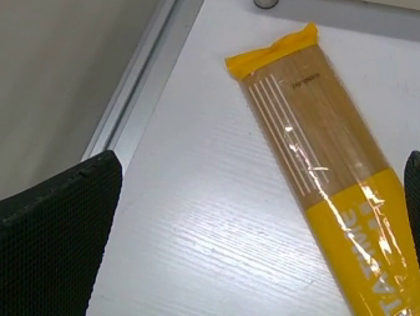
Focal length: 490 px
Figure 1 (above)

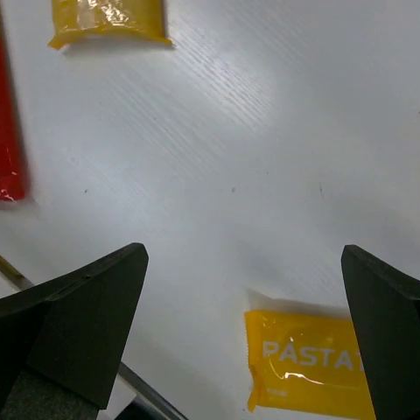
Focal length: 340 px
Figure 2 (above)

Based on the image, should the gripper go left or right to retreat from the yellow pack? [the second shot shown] right
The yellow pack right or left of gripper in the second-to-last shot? right
